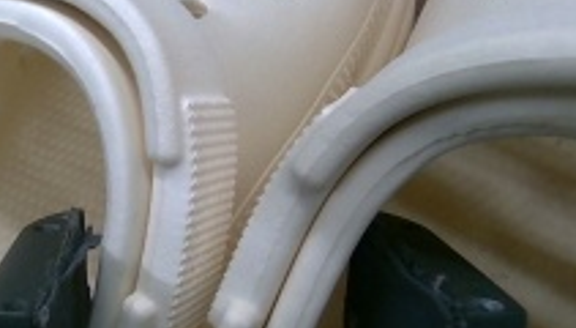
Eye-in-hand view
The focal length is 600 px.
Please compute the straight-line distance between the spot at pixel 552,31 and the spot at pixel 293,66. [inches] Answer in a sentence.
The distance separating the spot at pixel 552,31 and the spot at pixel 293,66 is roughly 2.5 inches.
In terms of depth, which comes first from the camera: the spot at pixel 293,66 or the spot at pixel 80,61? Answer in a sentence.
Of the spot at pixel 293,66 and the spot at pixel 80,61, nearest the camera position is the spot at pixel 80,61.
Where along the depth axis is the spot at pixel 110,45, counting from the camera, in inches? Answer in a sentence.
Relative to the camera, the spot at pixel 110,45 sits at a depth of 3.5 inches.
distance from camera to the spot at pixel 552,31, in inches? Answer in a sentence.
The depth of the spot at pixel 552,31 is 2.7 inches.
